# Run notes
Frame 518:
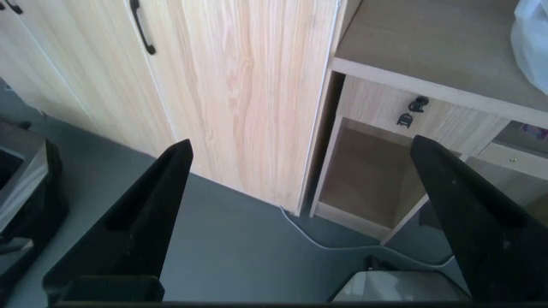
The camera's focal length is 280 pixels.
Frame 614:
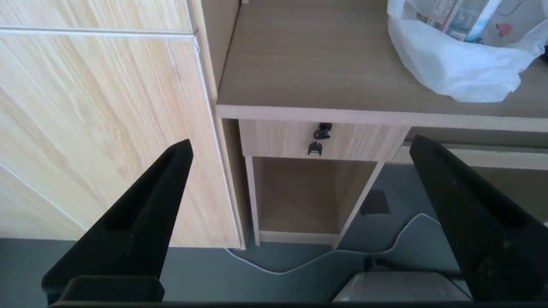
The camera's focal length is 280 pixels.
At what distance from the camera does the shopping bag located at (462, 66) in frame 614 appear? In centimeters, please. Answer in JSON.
{"estimate_cm": 41.7}
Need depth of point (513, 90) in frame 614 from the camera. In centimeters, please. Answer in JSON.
{"estimate_cm": 42.7}
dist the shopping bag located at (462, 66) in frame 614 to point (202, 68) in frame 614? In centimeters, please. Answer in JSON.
{"estimate_cm": 37.7}
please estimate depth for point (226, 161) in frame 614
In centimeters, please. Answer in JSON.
{"estimate_cm": 53.4}
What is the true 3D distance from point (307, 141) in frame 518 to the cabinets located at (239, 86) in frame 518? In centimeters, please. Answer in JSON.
{"estimate_cm": 20.0}
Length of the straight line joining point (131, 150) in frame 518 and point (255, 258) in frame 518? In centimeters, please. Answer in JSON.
{"estimate_cm": 63.5}
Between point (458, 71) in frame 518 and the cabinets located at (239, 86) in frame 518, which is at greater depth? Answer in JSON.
{"estimate": "cabinets located at (239, 86) in frame 518"}
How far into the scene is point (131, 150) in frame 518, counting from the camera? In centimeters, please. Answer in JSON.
{"estimate_cm": 110.6}
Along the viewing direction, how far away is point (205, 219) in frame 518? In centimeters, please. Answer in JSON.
{"estimate_cm": 99.7}
